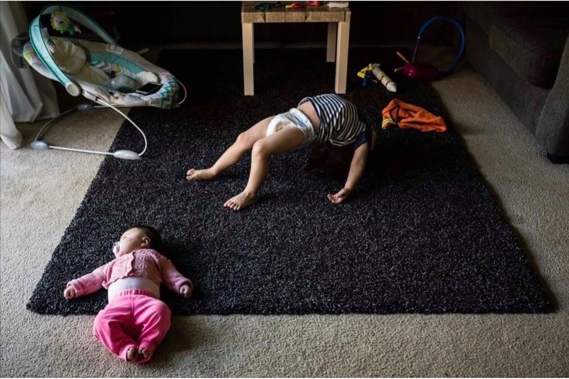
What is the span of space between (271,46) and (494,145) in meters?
1.67

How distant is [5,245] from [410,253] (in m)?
1.41

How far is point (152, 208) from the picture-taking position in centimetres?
197

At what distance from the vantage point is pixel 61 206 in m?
2.00

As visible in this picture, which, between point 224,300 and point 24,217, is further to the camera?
point 24,217

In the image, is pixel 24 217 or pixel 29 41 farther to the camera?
pixel 29 41

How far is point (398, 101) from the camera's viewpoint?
2596 millimetres

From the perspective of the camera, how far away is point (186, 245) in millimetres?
1786

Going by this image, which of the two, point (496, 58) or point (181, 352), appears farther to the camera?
point (496, 58)

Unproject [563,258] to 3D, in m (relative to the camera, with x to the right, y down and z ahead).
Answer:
(0.94, 0.23, 1.74)

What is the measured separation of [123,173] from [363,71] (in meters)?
1.51

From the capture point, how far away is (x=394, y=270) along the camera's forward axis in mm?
1678

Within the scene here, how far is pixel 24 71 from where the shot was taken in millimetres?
2518

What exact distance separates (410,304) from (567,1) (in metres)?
2.03

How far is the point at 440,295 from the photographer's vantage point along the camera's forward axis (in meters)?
1.58

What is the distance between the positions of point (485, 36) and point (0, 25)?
249 centimetres

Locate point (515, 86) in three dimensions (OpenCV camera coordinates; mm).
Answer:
(1116, -496, 2492)

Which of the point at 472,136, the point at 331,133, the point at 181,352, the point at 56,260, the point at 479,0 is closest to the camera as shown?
the point at 181,352

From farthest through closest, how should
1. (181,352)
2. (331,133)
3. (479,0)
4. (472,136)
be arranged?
(479,0) > (472,136) > (331,133) > (181,352)

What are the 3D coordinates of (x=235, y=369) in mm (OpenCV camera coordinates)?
(-132, 483, 1386)

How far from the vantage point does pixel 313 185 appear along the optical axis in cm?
210

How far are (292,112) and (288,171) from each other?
0.27 m

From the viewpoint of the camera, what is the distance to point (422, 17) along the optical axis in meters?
3.40
